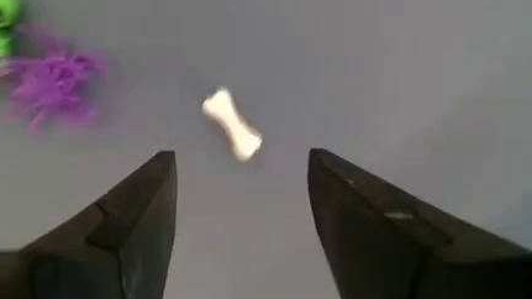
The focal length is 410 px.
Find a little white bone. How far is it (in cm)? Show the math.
Position in the image: (232, 125)
Opposite edges: (211, 94), (254, 153)
Size in pixels = √((254 - 211)² + (153 - 94)²) = 73 px
Real size ≈ 2.5 cm
Depth = focal length × real size / size in pixels = 410 × 2.5 / 73 = 14.0 cm
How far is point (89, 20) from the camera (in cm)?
12.7
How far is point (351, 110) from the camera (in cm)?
14.2
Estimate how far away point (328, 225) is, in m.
0.09
